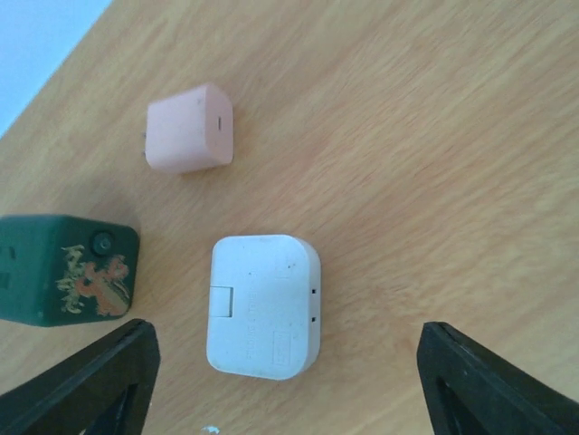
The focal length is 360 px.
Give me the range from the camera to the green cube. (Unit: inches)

7.0

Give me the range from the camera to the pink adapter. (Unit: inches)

7.4

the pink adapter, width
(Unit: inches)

1.9

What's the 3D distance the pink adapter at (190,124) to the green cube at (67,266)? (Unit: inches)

3.8

